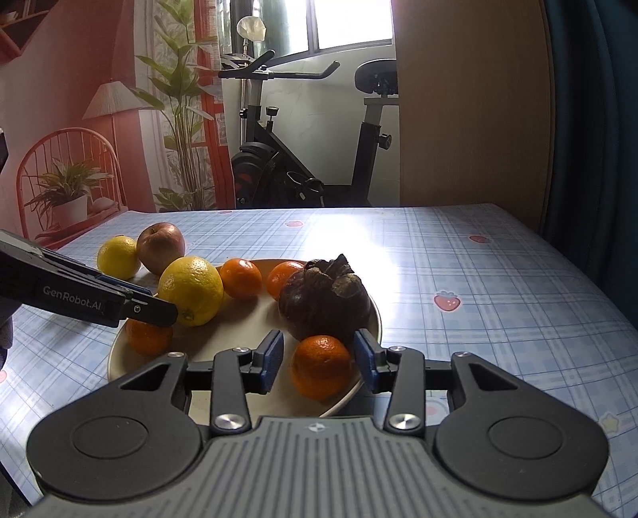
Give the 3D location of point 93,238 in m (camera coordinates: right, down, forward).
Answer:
(-0.462, -0.056, 0.498)

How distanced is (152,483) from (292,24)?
6.266 feet

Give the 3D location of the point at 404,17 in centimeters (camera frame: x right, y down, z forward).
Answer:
(17.7, -48.6, 41.1)

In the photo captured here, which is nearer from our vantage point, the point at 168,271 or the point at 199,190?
the point at 168,271

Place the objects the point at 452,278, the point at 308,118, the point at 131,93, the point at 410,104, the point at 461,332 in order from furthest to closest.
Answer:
the point at 308,118, the point at 131,93, the point at 410,104, the point at 452,278, the point at 461,332

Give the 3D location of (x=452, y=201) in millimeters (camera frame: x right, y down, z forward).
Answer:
(274, -128, 536)

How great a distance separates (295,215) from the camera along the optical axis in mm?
486

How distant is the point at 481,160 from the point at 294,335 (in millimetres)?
486

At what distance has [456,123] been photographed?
46.2 cm

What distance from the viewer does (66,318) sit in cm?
25.4

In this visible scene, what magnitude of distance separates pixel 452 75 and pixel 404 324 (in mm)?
479

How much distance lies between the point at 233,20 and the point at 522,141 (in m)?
1.830

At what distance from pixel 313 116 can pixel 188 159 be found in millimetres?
637

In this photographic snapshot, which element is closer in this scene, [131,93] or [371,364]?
[371,364]

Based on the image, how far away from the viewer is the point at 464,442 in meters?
0.046

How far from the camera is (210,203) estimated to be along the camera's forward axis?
1.202m

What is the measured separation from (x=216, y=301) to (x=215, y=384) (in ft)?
0.519

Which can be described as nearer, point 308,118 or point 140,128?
point 140,128

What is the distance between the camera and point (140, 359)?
7.22 inches

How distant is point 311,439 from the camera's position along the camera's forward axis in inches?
2.04

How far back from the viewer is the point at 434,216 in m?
0.431

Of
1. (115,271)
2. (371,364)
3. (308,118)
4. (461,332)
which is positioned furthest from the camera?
(308,118)

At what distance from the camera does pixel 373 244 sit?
1.182ft
